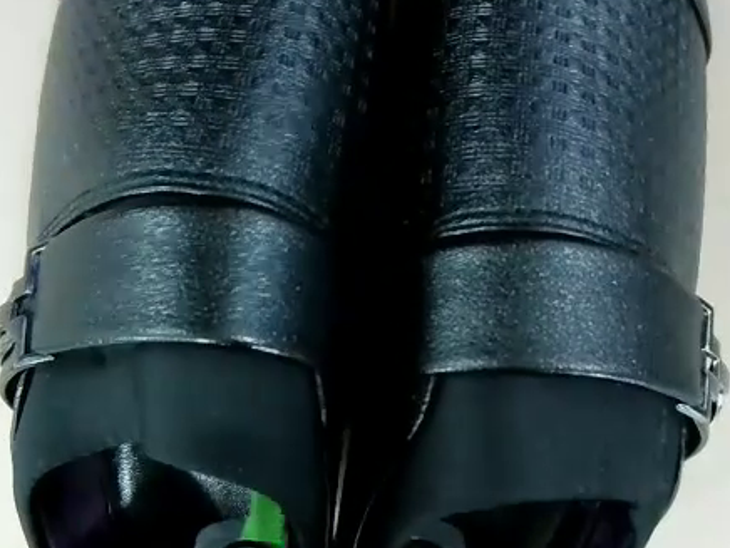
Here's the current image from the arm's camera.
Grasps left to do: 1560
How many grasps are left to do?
1560 grasps

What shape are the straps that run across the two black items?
They are wide, gently curved bands.

Which is farther from the spot the photo was taken from, point column 715, row 237 or the strapped shoes at column 211, row 233?
Point column 715, row 237.

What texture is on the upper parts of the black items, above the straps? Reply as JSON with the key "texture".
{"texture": "woven"}

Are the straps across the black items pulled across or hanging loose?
Pulled across

Give me the depth of point column 27, row 151. In inches, please.
~6.2 in.

